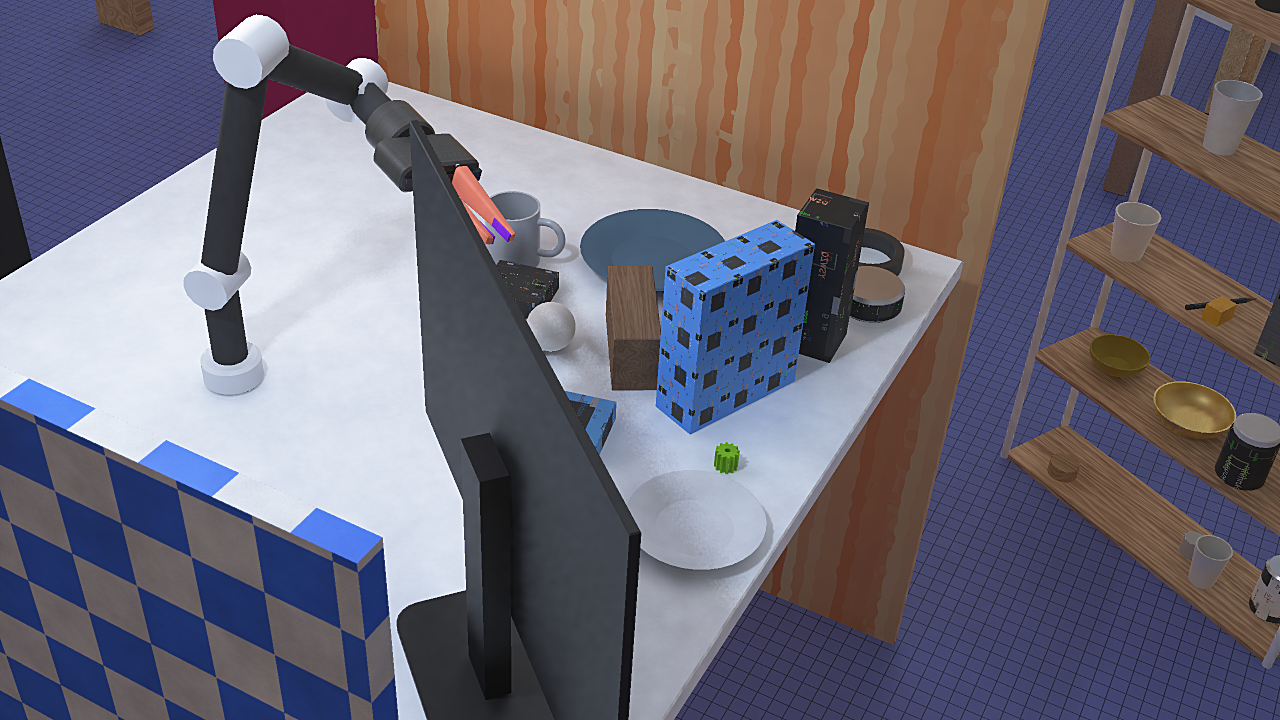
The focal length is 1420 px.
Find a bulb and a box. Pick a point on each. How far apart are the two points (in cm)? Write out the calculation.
Bulb: at (552, 325), depth ≈ 168.7 cm
Box: at (732, 324), depth ≈ 155.8 cm
Offset in the image plane ≈ 20.5 cm
Depth offset = 168.7 - 155.8 = 12.9 cm
Distance = √(offset in the image plane² + depth offset²) = √(20.5² + 12.9²) = 24.2 cm
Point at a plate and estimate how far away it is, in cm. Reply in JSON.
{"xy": [645, 240], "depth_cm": 192.3}
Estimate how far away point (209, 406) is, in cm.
161.5
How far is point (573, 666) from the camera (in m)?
1.064
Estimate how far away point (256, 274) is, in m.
1.823
